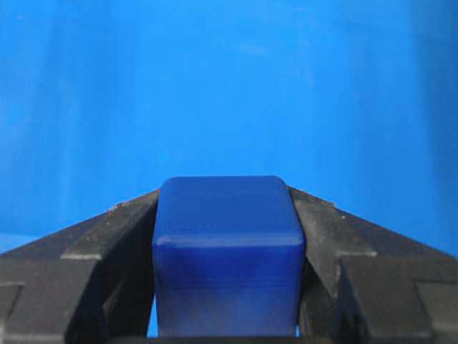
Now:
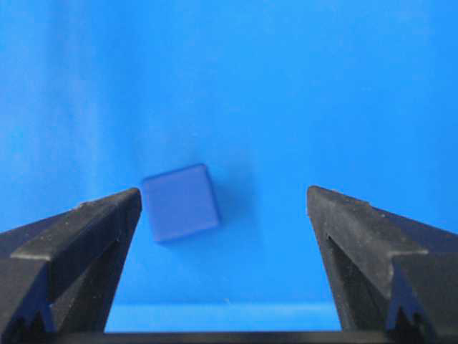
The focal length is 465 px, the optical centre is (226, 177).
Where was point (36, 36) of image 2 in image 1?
[27, 28]
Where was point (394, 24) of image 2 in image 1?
[288, 57]
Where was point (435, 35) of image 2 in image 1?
[315, 67]
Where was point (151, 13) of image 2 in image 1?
[116, 25]
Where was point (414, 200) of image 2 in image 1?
[295, 176]
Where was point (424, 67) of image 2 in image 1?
[306, 87]
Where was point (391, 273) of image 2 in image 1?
on the gripper
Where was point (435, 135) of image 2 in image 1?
[311, 134]
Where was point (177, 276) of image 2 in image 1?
hidden
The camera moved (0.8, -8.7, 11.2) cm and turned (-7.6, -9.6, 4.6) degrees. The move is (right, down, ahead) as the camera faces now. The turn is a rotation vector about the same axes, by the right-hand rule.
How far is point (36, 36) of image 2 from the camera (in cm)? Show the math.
Same point in image 1: (27, 28)
Lens distortion: small
Without the rotation = (27, 28) rotated by (7.6, 9.6, -4.6) degrees = (93, -19)
Parallax in x = 93 - 36 = 57 px
Pixels from centre = 93 - 226 = -133 px
Depth = (focal length × move right - pixels from centre × move ahead) / parallax = (465 × 0.8 - (-133) × 11.2) / 57 = (372 - (-1489.6)) / 57 = 1861.6 / 57 = 32.7 cm
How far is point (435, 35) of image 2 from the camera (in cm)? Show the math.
Same point in image 1: (315, 67)
Lens distortion: small
Without the rotation = (315, 67) rotated by (7.6, 9.6, -4.6) degrees = (392, -19)
Parallax in y = -19 - 35 = -54 px
Pixels from centre = -19 - 177 = -196 px
Depth = (focal length × move down - pixels from centre × move ahead) / parallax = (465 × (-8.7) - (-196) × 11.2) / (-54) = (-4045.5 - (-2195.2)) / (-54) = -1850.3 / (-54) = 34.3 cm
